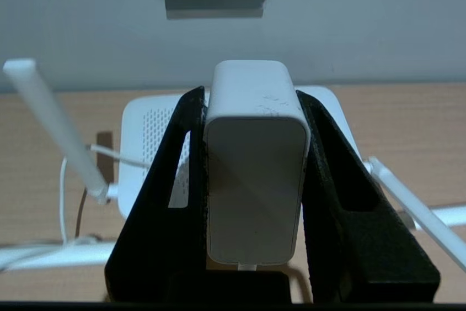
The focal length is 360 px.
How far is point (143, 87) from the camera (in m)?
0.351
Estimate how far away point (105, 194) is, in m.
0.282
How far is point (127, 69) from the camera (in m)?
0.330
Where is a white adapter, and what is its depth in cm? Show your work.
Location: (256, 132)
Edges: (207, 162), (305, 162)
Apparent size = 305 - 207 = 98 px
Real size ~ 2.5 cm
Distance = focal length * real size / apparent size = 360 * 2.5 / 98 = 9.2 cm
